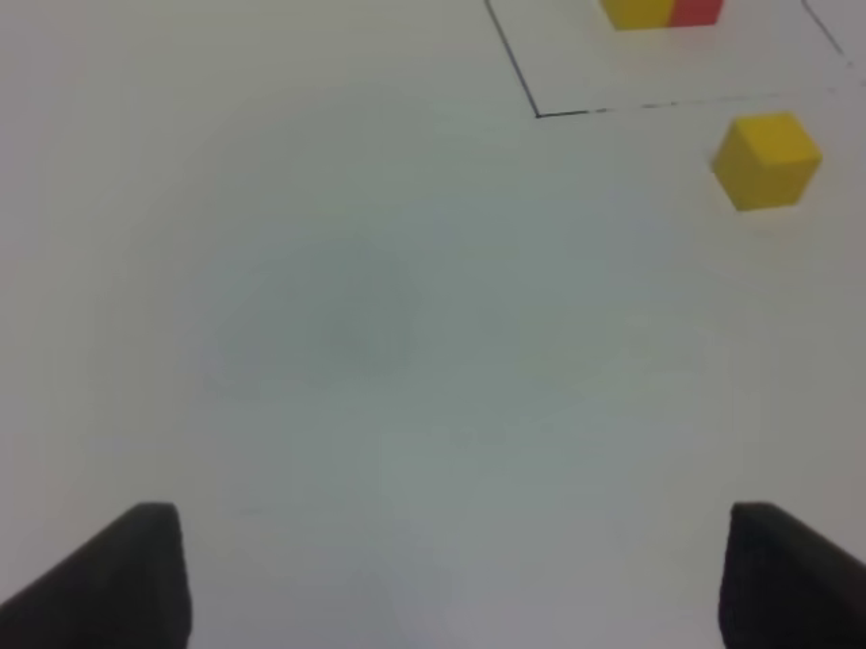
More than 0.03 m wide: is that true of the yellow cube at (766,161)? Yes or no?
Yes
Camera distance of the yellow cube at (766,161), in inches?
18.4 in
